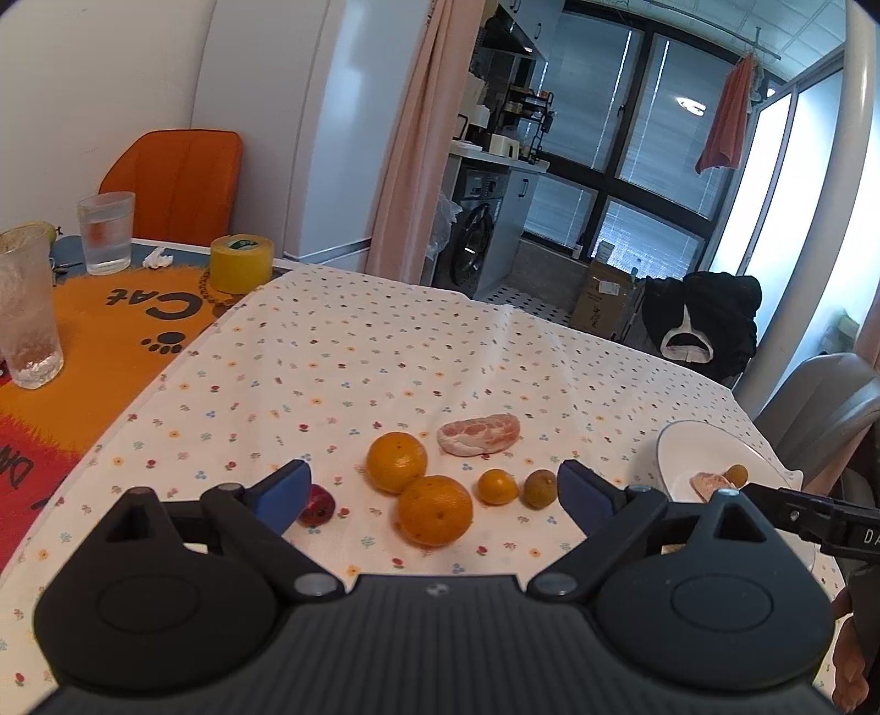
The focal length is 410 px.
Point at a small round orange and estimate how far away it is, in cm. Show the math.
Pixel: (395, 457)
Edge pixels: (369, 479), (420, 443)
Size in the image = sqrt((420 - 369)**2 + (479 - 443)**2) = 62 px
True size ~ 3.9 cm
Distance from the camera = focal length * true size / size in the image = 410 * 3.9 / 62 = 25.8 cm
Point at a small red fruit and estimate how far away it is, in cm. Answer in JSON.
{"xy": [319, 510], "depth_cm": 21.5}
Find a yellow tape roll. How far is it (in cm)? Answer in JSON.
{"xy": [240, 259], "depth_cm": 41.4}
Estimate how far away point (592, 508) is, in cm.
10.6
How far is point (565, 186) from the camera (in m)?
2.56
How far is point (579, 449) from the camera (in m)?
0.33
